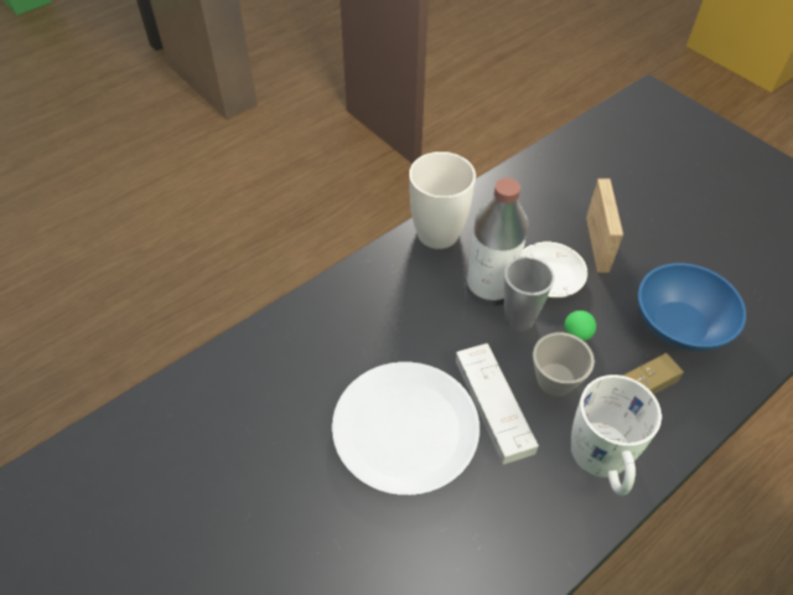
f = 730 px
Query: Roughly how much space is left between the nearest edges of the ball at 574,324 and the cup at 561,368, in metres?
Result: 0.031
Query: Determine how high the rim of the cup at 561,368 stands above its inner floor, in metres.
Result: 0.048
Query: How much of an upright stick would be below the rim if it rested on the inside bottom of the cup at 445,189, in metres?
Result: 0.112
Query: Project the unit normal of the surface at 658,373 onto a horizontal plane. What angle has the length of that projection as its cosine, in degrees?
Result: 90
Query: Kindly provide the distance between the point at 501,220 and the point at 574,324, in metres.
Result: 0.173
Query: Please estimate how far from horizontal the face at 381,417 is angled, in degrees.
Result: 0
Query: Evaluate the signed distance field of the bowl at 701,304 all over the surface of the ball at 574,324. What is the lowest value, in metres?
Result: 0.060
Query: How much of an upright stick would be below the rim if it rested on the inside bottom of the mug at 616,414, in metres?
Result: 0.094
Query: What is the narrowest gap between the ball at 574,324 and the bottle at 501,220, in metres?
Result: 0.082
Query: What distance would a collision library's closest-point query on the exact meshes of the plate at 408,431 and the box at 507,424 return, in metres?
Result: 0.006
